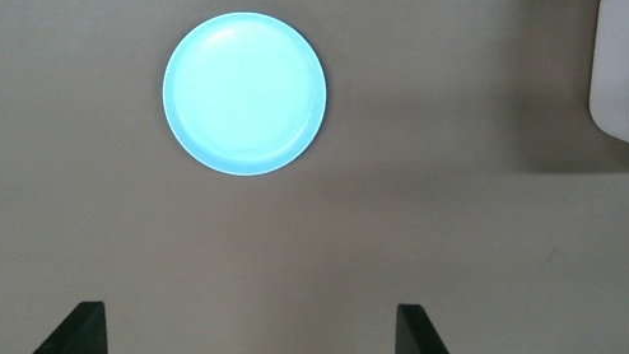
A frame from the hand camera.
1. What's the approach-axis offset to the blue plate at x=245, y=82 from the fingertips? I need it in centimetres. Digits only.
41.9
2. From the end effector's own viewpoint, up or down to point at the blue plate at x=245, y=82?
up
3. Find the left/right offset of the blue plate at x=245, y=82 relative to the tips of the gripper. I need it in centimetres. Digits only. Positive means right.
-3.3
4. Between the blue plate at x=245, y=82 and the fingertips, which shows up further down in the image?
the fingertips
